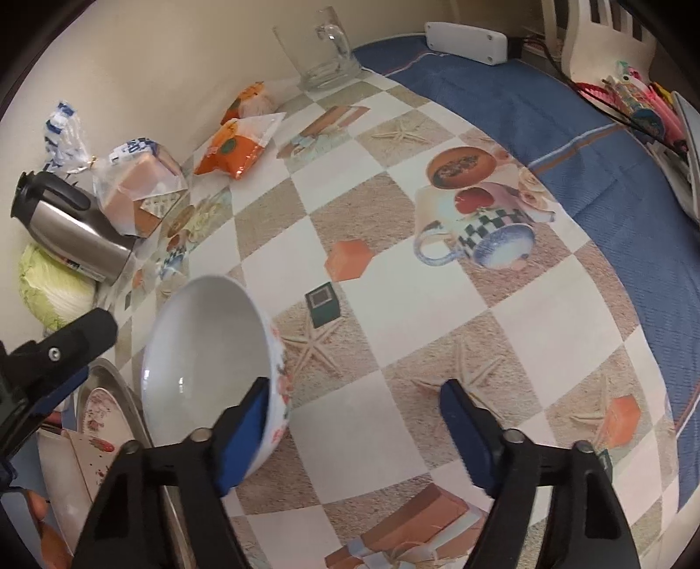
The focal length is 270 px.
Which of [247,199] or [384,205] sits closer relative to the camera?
[384,205]

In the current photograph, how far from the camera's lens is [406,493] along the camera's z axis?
0.378ft

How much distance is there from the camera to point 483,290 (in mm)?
133

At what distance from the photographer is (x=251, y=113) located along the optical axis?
262 millimetres

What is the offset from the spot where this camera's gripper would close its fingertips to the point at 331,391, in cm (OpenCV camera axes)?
(-1.4, 1.1, 1.7)

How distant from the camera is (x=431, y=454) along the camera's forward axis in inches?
4.65

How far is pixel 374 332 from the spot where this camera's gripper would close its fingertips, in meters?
0.032

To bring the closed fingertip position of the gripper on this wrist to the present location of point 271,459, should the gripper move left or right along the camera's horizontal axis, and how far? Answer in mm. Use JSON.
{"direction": "left", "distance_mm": 54}

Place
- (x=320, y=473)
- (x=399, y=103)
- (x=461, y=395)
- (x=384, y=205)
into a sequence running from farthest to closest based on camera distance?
(x=399, y=103), (x=384, y=205), (x=320, y=473), (x=461, y=395)

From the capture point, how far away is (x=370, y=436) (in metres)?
0.131

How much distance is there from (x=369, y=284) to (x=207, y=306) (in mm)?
98

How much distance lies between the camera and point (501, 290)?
0.425ft

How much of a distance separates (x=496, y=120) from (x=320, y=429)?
26.8 centimetres

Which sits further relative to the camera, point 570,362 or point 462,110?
point 462,110

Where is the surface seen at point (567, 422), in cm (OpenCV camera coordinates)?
(11.0, 5.9, 9.7)

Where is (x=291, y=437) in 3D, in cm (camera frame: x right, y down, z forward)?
(-3.8, 7.8, 14.6)

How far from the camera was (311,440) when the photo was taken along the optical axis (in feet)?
0.464

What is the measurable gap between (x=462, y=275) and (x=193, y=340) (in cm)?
17.0

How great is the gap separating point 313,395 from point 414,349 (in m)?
0.064

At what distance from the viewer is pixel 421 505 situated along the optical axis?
0.110 metres

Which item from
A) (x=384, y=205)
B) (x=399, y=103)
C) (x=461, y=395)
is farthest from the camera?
(x=399, y=103)

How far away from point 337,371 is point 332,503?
80 mm

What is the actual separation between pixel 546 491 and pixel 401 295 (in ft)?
0.463

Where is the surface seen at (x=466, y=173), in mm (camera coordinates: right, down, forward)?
(77, -93, 157)

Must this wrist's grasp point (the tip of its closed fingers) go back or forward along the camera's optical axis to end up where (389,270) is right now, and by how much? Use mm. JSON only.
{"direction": "forward", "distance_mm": 27}

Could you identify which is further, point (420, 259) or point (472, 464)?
point (420, 259)

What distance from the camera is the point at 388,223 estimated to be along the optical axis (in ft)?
0.544
